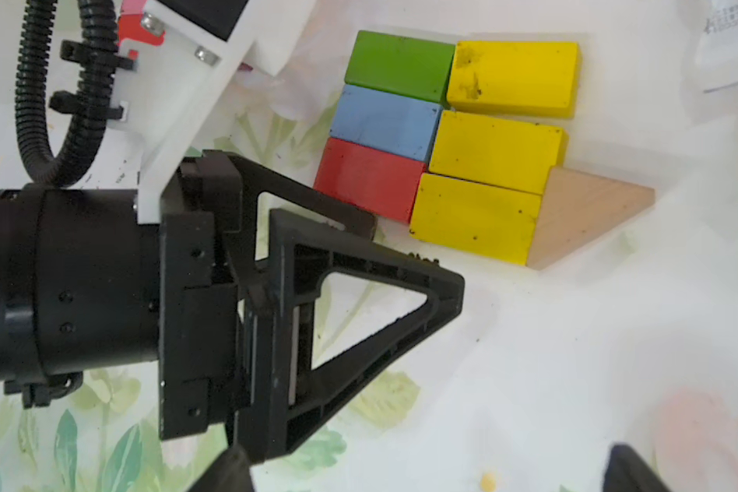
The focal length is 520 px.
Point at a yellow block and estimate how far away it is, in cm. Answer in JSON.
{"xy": [518, 79], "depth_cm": 24.9}
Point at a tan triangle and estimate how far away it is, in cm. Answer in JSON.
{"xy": [586, 202], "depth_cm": 22.4}
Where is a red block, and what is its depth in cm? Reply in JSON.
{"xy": [373, 179], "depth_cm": 27.0}
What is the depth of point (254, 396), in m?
0.148
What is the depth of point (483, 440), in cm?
23.8
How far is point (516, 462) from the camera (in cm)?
23.1
